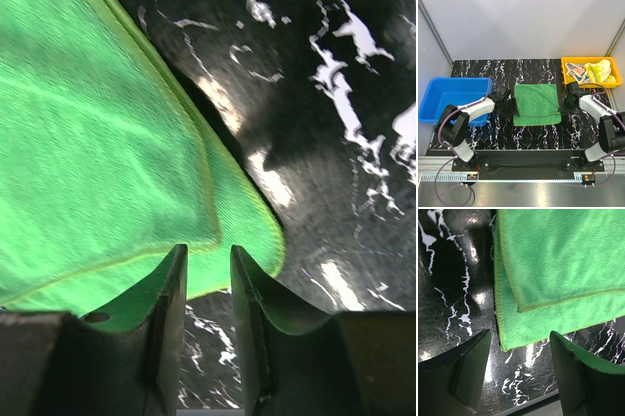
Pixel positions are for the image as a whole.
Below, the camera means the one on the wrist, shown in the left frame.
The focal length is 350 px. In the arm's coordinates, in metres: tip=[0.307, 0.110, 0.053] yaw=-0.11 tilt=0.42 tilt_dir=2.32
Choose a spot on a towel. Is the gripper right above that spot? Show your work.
Towel: pixel (60, 144)
Going straight down, the gripper lands at: (234, 202)
Offset right in the picture ≈ -0.101 m
Offset up in the picture ≈ 0.022 m
Picture right, in the arm's axes = (cos(yaw), sin(yaw)) = (cos(-0.11), sin(-0.11)) = (0.994, -0.110)
Picture up, in the arm's axes = (-sin(yaw), cos(yaw)) = (0.110, 0.994)
Move = offset right × picture right + offset up × picture up = -0.101 × (0.994, -0.110) + 0.022 × (0.110, 0.994) = (-0.098, 0.033) m
Target = tip + move = (0.307, 0.110) + (-0.098, 0.033) = (0.209, 0.143) m
Length of the move = √((-0.098)² + 0.033²) = 0.103 m
Lined up (within 0.02 m)? 0.103 ≥ 0.02, so no
